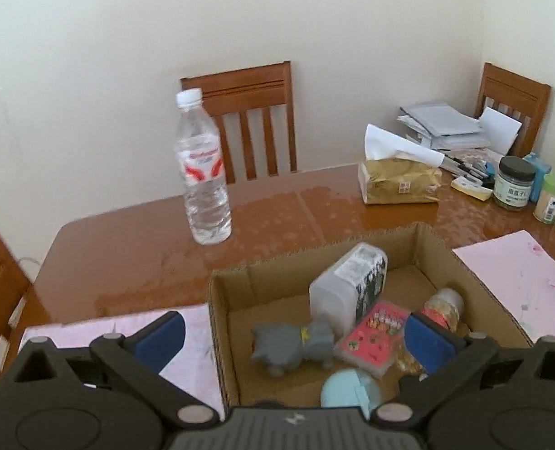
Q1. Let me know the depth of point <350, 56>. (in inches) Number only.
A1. 45.2

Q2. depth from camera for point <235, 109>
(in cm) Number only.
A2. 111.0

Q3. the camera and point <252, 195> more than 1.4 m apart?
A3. no

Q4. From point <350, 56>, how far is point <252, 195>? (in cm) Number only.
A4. 86.7

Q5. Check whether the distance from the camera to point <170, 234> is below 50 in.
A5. yes

